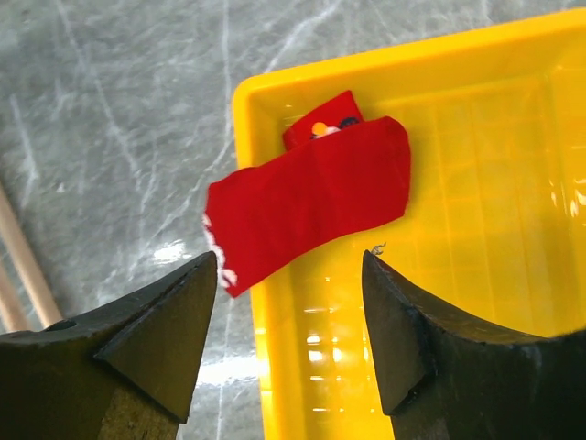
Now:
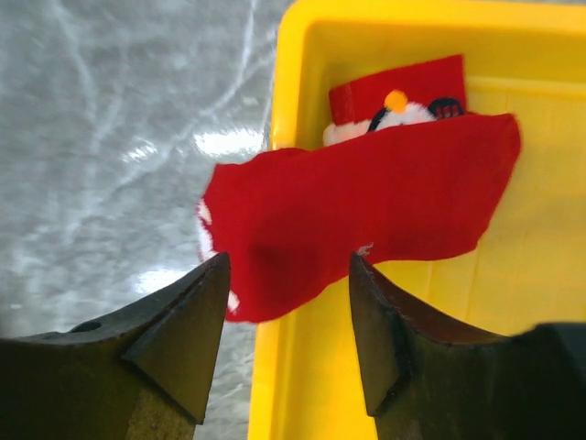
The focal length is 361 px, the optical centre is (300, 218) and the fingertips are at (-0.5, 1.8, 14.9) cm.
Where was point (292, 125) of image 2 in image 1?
[249, 157]
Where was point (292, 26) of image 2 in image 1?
[238, 99]
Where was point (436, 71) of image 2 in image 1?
[336, 103]
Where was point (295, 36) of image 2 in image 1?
[240, 104]
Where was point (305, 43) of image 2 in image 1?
[248, 107]
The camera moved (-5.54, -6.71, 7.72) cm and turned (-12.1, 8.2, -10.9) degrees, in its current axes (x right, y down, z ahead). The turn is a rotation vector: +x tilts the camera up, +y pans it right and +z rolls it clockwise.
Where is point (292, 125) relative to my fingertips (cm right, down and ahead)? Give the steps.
Same point in image 1: (249, 157)
Lens distortion: small
Corrected for the turn = (249, 157) rotated by (12.1, -8.2, 10.9) degrees = (211, 57)
Disparity in x = 211 - 292 = -81 px
Pixels from centre = 211 - 300 = -89 px
Depth = (focal length × move right - pixels from centre × move ahead) / disparity = (361 × (-5.54) - (-89) × 7.72) / (-81) = (-1999.94 - (-687.08)) / (-81) = -1312.86 / (-81) = 16.2 cm
Right of the camera = (x - centre x) × depth / focal length = (292 - 300) × 16.2 / 361 = -0.4 cm
Down from the camera = (y - centre y) × depth / focal length = (125 - 218) × 16.2 / 361 = -4.2 cm
From the fingertips = (right, down, depth) - fingertips = (-0.4, -4.2, 16.2) - (-0.5, 1.8, 14.9) = (0.1, -6.0, 1.3) cm
Between the fingers? no
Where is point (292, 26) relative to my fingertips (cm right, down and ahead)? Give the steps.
Same point in image 1: (238, 99)
Lens distortion: small
Corrected for the turn = (238, 99) rotated by (12.1, -8.2, 10.9) degrees = (209, -16)
Disparity in x = 209 - 292 = -83 px
Pixels from centre = 209 - 300 = -91 px
Depth = (focal length × move right - pixels from centre × move ahead) / disparity = (361 × (-5.54) - (-91) × 7.72) / (-83) = (-1999.94 - (-702.52)) / (-83) = -1297.42 / (-83) = 15.6 cm
Right of the camera = (x - centre x) × depth / focal length = (292 - 300) × 15.6 / 361 = -0.3 cm
Down from the camera = (y - centre y) × depth / focal length = (26 - 218) × 15.6 / 361 = -8.3 cm
From the fingertips = (right, down, depth) - fingertips = (-0.3, -8.3, 15.6) - (-0.5, 1.8, 14.9) = (0.2, -10.1, 0.7) cm
Between the fingers? no
